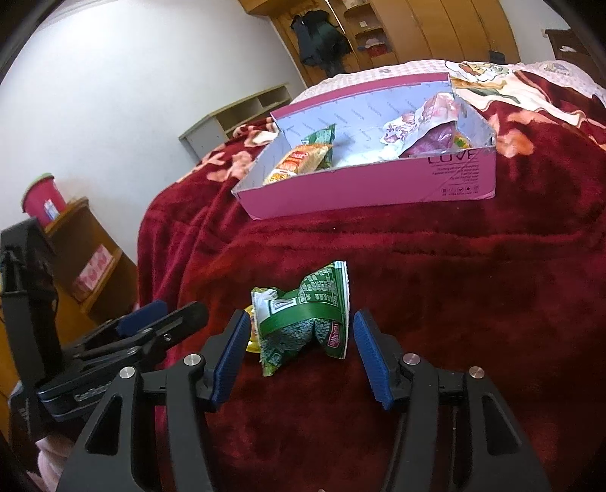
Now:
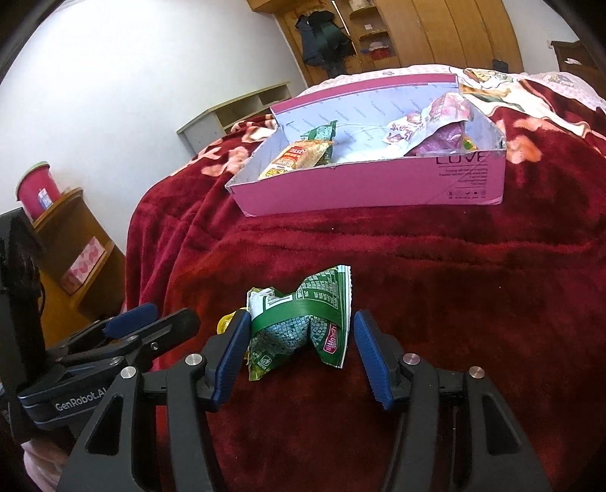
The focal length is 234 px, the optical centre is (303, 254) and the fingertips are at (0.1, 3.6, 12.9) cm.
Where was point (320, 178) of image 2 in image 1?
[321, 182]
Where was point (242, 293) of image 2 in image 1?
[249, 293]
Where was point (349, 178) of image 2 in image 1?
[348, 180]
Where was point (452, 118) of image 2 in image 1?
[442, 119]
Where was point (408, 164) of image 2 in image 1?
[402, 165]
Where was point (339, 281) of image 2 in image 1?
[337, 277]
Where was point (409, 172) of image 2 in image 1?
[404, 172]
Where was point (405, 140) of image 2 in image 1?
[401, 141]
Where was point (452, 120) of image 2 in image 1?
[442, 121]
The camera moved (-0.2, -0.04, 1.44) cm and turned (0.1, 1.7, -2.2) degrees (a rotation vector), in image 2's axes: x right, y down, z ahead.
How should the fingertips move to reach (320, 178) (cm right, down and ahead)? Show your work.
In image 1: (321, 182)
Lens distortion: small
With the camera's turn undone = (321, 182) rotated by (-0.1, -1.7, 2.2) degrees = (317, 183)
Parallax in y = 183 − 178 = 5 px, too small to triangulate
Depth ≈ 19.1 cm
Right of the camera ≈ 1.4 cm
Down from the camera ≈ -6.5 cm
Offset = (right, down, depth) − fingertips = (1.4, -6.5, 19.1) − (0.1, 3.6, 12.9) = (1.3, -10.1, 6.2) cm
Is that point where the fingertips would close? no
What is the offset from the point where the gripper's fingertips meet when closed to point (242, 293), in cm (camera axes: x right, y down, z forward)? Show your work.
In image 1: (249, 293)
Lens distortion: small
With the camera's turn undone = (249, 293) rotated by (-0.1, -1.7, 2.2) degrees = (240, 291)
Parallax in x = 240 − 242 = -2 px, too small to triangulate
Depth ≈ 16.6 cm
Right of the camera ≈ -4.5 cm
Down from the camera ≈ 2.9 cm
Offset = (right, down, depth) − fingertips = (-4.5, 2.9, 16.6) − (0.1, 3.6, 12.9) = (-4.6, -0.7, 3.7) cm
Is that point where the fingertips would close? no
